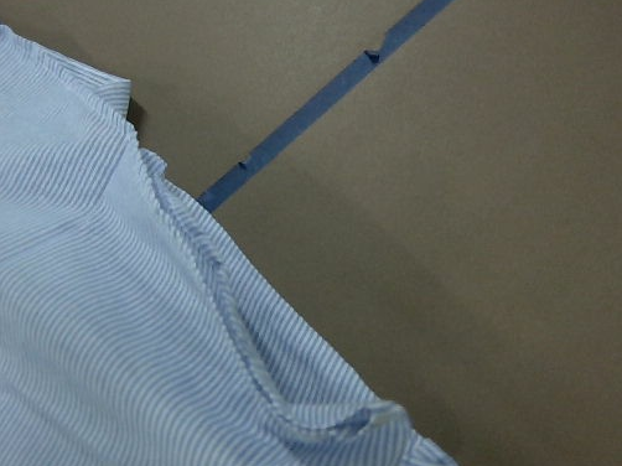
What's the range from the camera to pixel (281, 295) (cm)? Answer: It's 22.0 cm away.
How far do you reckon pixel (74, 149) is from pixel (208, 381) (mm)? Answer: Straight line: 121 mm.
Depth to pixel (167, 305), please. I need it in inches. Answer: I'd estimate 8.7 in.
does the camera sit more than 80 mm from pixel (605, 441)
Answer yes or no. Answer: yes
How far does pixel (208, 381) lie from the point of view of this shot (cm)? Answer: 20.9 cm.
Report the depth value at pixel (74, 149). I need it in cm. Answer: The camera is 25.1 cm from pixel (74, 149).
